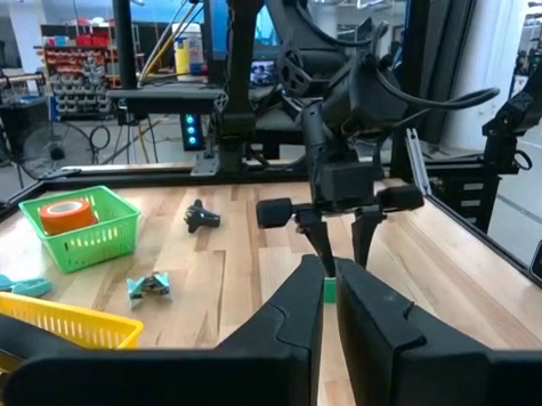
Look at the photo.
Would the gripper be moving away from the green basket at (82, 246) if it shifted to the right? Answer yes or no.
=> Yes
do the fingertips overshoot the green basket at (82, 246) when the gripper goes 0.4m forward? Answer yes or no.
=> Yes
